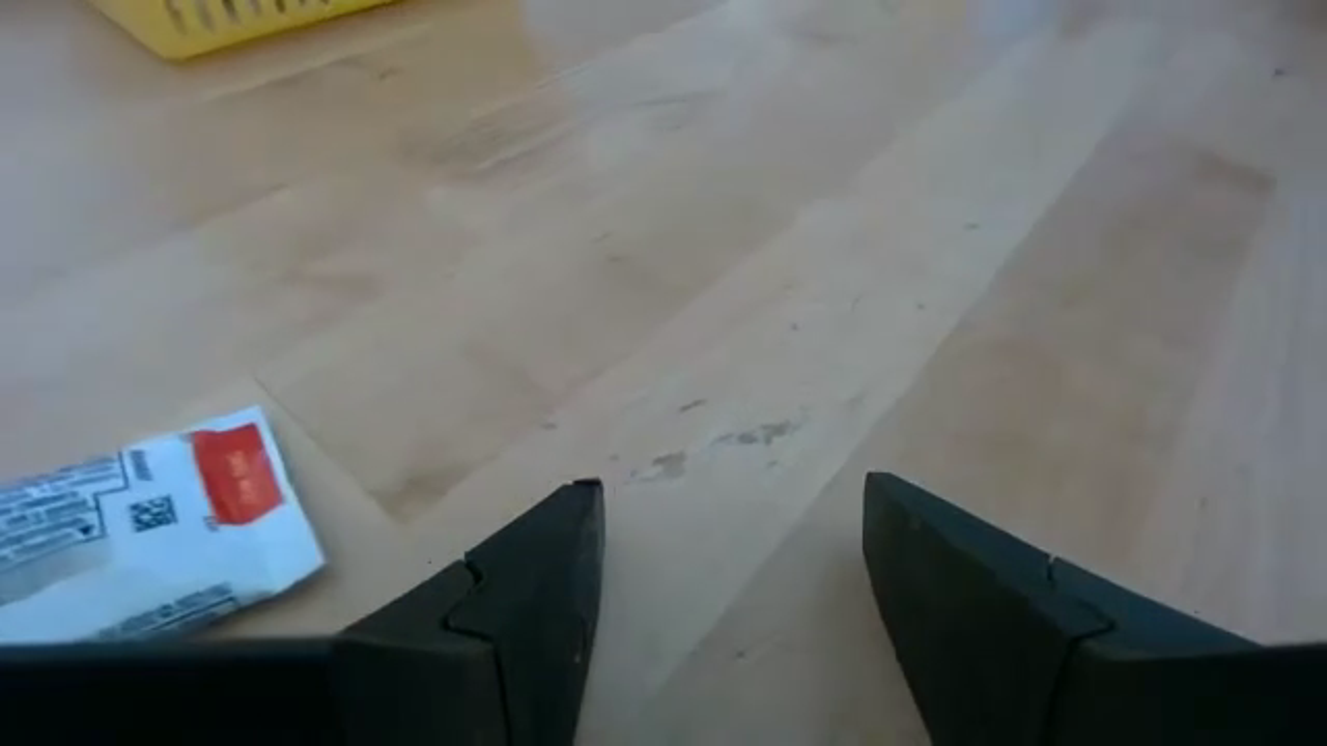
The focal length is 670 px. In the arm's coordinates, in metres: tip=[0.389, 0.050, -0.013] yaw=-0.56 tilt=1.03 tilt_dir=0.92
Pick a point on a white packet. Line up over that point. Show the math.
White packet: at (146, 529)
Going straight down, the gripper lands at: (715, 532)
Offset right in the picture ≈ -0.091 m
Offset up in the picture ≈ -0.007 m
Picture right, in the arm's axes = (cos(yaw), sin(yaw)) = (cos(-0.56), sin(-0.56)) = (0.847, -0.531)
Picture up, in the arm's axes = (-sin(yaw), cos(yaw)) = (0.531, 0.847)
Move = offset right × picture right + offset up × picture up = -0.091 × (0.847, -0.531) + (-0.007) × (0.531, 0.847) = (-0.081, 0.042) m
Goal = tip + move = (0.389, 0.050) + (-0.081, 0.042) = (0.308, 0.092) m
Distance to move = √((-0.081)² + 0.042²) = 0.091 m
Lined up before moving (within 0.02 m)? 0.091 ≥ 0.02, so no
